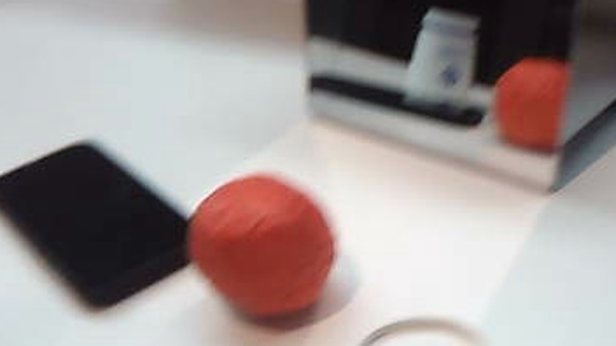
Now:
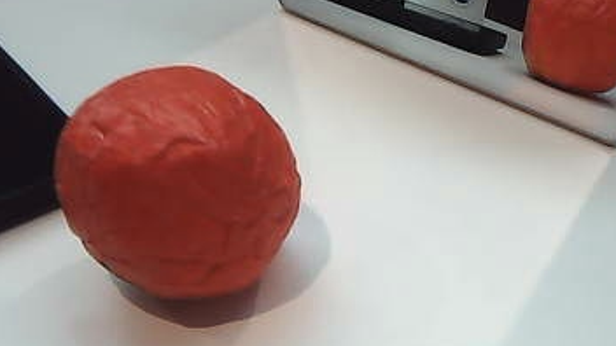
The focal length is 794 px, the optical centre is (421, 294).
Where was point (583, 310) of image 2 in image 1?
[526, 303]
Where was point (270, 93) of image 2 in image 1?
[312, 177]
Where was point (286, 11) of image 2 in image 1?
[317, 115]
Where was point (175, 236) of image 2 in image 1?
[266, 276]
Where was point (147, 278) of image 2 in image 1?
[249, 304]
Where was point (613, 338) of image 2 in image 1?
[545, 318]
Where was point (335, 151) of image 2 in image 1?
[359, 214]
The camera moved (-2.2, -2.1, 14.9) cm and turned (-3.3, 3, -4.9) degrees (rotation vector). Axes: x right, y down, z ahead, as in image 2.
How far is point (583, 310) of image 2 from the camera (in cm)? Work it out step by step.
In image 1: (526, 303)
Lens distortion: small
Corrected for the turn = (526, 303) rotated by (3.3, -3, 4.9) degrees = (485, 264)
Disparity in x = 485 - 583 = -98 px
Pixels from centre = 485 - 421 = 64 px
Depth = (focal length * move right - pixels from centre * move ahead) / disparity = (794 * (-2.2) - 64 * 14.9) / (-98) = (-1746.8 - 953.6) / (-98) = -2700.4 / (-98) = 27.6 cm
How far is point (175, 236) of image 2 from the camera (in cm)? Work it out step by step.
In image 1: (266, 276)
Lens distortion: small
Corrected for the turn = (266, 276) rotated by (3.3, -3, 4.9) degrees = (226, 215)
Disparity in x = 226 - 175 = 51 px
Pixels from centre = 226 - 421 = -195 px
Depth = (focal length * move right - pixels from centre * move ahead) / disparity = (794 * (-2.2) - (-195) * 14.9) / 51 = (-1746.8 - (-2905.5)) / 51 = 1158.7 / 51 = 22.7 cm
